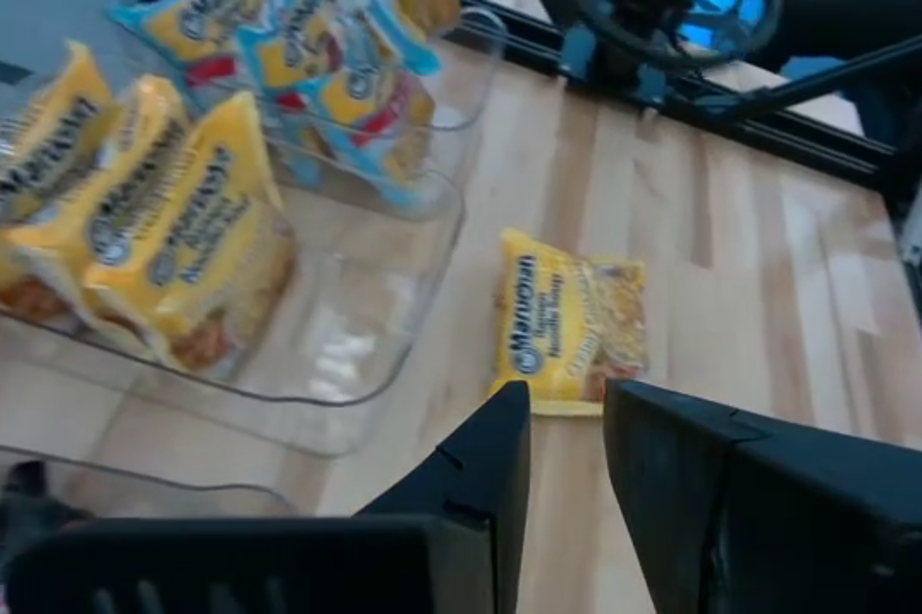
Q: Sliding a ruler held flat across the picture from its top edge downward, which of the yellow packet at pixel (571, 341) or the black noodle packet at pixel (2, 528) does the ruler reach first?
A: The yellow packet.
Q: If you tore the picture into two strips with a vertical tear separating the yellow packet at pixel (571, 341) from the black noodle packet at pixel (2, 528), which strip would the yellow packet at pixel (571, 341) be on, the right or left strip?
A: Right.
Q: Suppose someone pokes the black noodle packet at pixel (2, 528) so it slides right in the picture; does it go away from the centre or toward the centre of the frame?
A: Toward the centre.
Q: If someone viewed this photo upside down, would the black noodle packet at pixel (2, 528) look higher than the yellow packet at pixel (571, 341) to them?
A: Yes.
